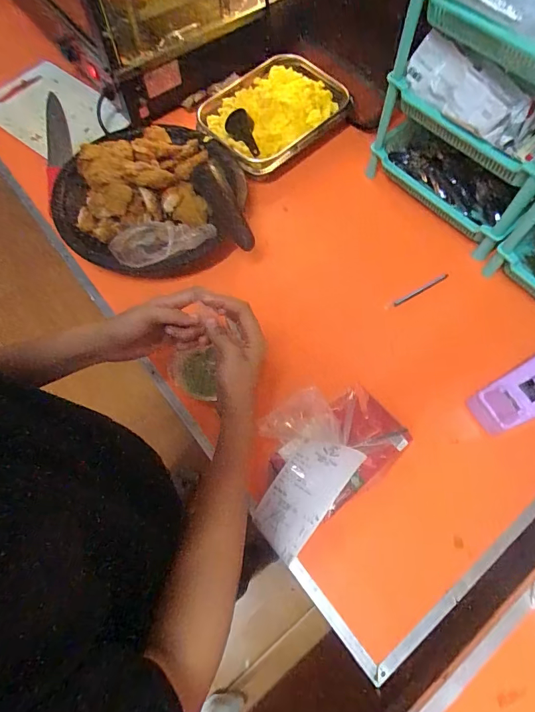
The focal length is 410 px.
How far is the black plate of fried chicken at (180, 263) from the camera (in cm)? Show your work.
Edges: (50, 201), (247, 201)
Real size ≈ 35.7 cm
Size in the image = 247 − 50 = 197 px
Depth = focal length × real size ÷ size in the image = 410 × 35.7 ÷ 197 = 74.3 cm
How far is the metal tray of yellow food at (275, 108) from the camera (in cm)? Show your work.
Edges: (226, 147), (328, 74)
Real size ≈ 26.4 cm
Size in the image = √((328 − 226)² + (147 − 74)²) = 125 px
Depth = focal length × real size ÷ size in the image = 410 × 26.4 ÷ 125 = 86.6 cm
